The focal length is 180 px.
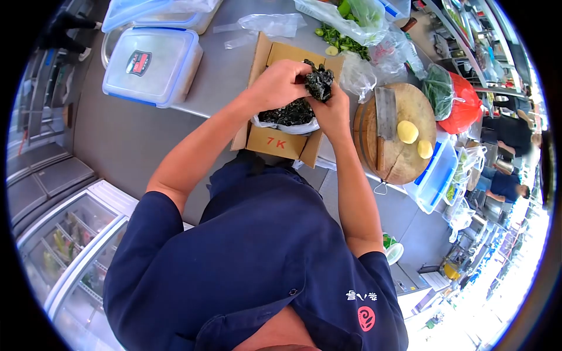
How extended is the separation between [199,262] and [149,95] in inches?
20.44

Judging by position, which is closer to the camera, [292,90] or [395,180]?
[292,90]

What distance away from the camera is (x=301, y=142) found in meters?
0.537

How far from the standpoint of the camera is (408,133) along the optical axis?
51.1 cm

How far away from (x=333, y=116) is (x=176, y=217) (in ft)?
1.053

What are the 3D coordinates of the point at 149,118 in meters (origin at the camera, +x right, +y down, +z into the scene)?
(-1.858, -0.747, 2.001)

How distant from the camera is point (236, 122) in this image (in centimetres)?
27.9

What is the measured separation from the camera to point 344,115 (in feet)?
1.003

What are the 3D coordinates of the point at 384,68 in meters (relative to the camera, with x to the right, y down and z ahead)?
(0.398, -0.390, 0.522)

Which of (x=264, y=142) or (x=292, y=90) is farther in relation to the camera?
(x=264, y=142)

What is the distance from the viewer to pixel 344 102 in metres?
0.300

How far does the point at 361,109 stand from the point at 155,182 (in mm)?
672

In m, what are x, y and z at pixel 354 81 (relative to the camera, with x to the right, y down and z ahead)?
(0.248, -0.297, 0.511)

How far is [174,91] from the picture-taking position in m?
0.419

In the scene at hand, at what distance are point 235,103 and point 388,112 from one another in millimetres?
540

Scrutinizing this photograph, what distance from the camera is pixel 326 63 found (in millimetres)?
482

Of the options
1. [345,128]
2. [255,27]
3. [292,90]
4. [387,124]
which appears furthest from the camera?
[387,124]

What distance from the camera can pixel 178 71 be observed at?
39.6 cm

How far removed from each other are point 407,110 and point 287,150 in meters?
0.506

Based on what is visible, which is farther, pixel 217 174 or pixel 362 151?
pixel 362 151

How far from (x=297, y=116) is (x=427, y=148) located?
553mm

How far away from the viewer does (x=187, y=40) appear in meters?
0.369

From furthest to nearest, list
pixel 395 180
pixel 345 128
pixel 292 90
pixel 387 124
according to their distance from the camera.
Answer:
pixel 395 180 → pixel 387 124 → pixel 345 128 → pixel 292 90
